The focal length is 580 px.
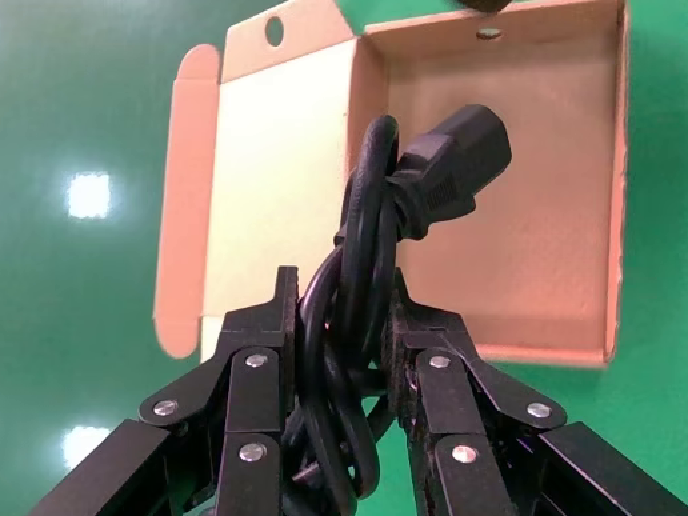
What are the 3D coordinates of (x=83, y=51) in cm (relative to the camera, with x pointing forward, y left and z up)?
(56.6, 25.9, 20.5)

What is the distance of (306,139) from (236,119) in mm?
69

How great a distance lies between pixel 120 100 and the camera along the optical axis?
0.545m

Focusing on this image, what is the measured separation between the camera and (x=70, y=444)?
0.531 metres

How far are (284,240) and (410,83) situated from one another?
5.78 inches

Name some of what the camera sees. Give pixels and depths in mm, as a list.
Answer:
- box (542, 238): 392 mm

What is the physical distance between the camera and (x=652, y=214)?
37.3 cm

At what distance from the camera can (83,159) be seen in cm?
55.7

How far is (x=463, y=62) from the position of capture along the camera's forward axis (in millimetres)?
420

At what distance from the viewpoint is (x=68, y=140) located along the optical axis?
57.1 centimetres

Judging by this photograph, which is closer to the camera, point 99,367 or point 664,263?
point 664,263

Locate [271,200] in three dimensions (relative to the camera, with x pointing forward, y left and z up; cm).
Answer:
(44.4, 5.6, 4.3)

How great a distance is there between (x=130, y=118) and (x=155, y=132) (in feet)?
0.120

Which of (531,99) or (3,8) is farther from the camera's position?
(3,8)

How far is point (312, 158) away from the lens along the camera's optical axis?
431 millimetres

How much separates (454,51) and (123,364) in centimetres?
38.4

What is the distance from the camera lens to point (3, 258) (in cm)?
59.2
